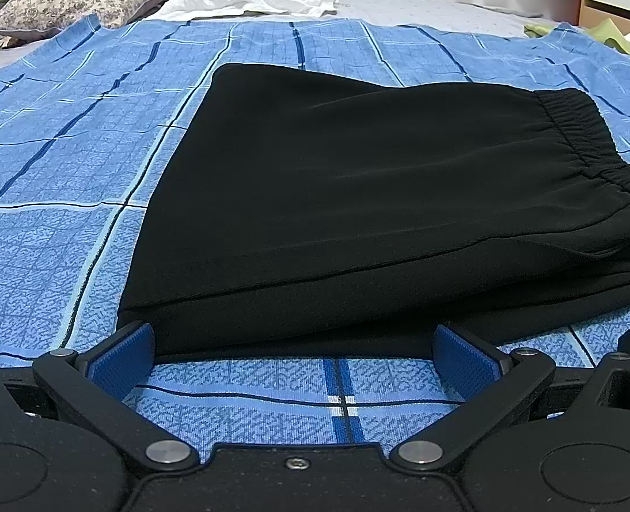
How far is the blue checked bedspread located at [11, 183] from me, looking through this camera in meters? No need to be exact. 0.24 m.
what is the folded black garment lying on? the black garment is lying on a blue cloth.
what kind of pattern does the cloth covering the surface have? checked, with crossing lines
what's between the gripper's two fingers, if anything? the edge of the black garment
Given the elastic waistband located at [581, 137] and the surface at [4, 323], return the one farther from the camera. The elastic waistband located at [581, 137].
